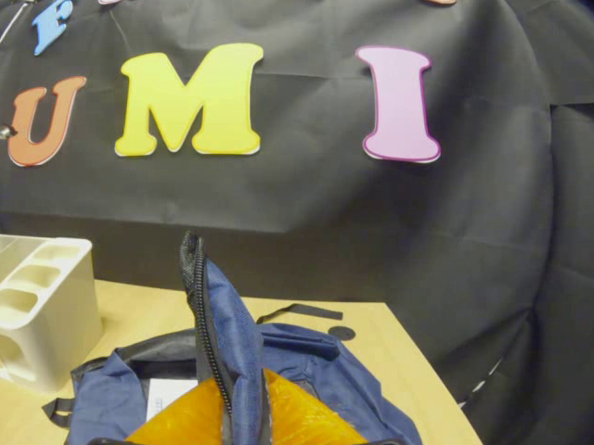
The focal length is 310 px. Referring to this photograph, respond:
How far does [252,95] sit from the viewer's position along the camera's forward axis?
0.613m

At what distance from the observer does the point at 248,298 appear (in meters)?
0.692

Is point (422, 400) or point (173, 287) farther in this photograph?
point (173, 287)

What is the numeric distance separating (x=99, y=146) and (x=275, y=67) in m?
0.476

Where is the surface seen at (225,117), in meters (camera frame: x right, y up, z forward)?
(-0.146, 0.267, 0.622)

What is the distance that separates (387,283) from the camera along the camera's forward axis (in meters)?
0.683

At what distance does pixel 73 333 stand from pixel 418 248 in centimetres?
68.8

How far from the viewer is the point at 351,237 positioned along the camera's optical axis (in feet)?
2.134

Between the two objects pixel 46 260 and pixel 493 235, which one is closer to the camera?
pixel 46 260

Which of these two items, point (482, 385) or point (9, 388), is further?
point (482, 385)

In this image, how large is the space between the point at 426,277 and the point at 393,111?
1.372 ft

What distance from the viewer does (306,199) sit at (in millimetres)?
628

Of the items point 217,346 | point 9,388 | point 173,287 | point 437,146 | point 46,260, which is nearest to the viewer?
point 217,346

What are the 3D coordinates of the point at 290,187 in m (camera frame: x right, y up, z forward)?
(-0.010, 0.082, 0.627)

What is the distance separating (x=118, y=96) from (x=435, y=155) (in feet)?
2.467

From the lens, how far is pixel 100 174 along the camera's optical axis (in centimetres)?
64.1

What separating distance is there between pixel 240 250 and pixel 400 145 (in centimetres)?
42.6

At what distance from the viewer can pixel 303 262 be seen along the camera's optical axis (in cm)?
66.6

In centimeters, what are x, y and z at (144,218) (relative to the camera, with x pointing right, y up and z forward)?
(-35.0, 2.0, 64.5)

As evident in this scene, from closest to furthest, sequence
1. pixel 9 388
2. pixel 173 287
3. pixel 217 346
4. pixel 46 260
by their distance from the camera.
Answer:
1. pixel 217 346
2. pixel 9 388
3. pixel 46 260
4. pixel 173 287

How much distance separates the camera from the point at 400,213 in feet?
2.074

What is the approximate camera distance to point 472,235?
622 mm

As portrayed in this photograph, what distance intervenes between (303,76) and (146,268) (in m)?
0.630
